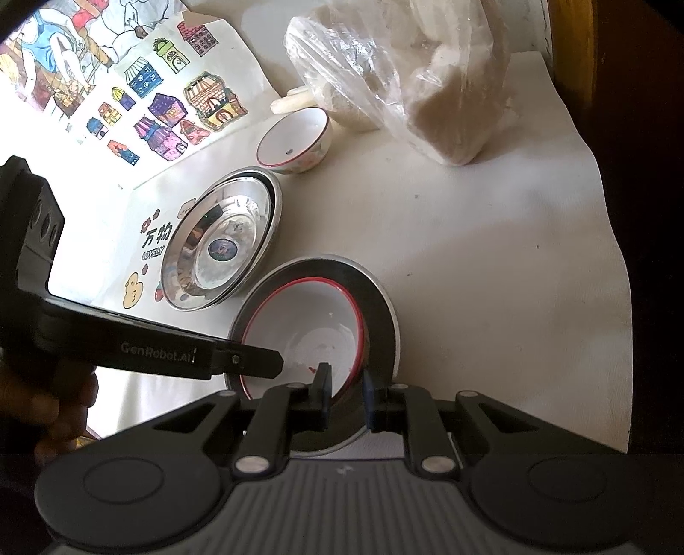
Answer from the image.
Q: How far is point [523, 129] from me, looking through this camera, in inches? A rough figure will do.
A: Around 9 in.
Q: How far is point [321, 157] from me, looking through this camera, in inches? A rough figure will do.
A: Around 12 in.
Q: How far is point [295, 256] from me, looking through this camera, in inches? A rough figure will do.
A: Around 11 in.
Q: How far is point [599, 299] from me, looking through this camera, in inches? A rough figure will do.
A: Around 6 in.
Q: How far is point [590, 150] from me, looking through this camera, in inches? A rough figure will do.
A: Around 7 in.
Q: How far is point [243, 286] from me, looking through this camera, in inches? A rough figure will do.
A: Around 12 in.
